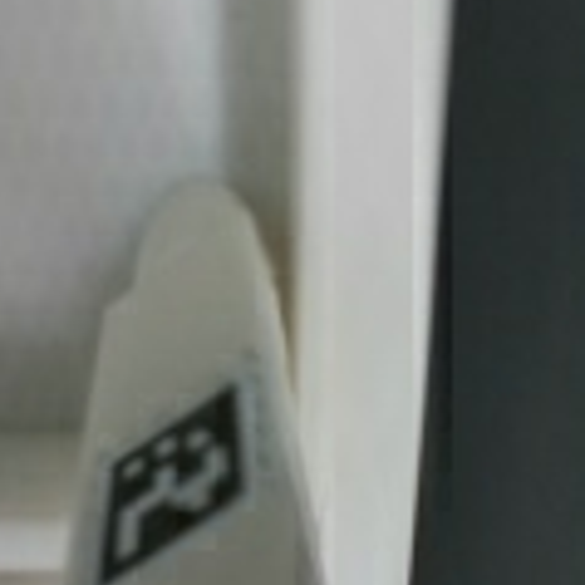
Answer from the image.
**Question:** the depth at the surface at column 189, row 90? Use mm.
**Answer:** approx. 174 millimeters

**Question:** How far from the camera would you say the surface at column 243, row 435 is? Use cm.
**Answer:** approx. 10.8 centimeters

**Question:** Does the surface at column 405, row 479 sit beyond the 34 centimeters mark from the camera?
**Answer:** no

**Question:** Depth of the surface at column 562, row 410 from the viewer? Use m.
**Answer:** approx. 0.204 meters

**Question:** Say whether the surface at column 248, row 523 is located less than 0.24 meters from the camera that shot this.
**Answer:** yes

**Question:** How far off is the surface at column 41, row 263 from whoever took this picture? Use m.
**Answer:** approx. 0.177 meters

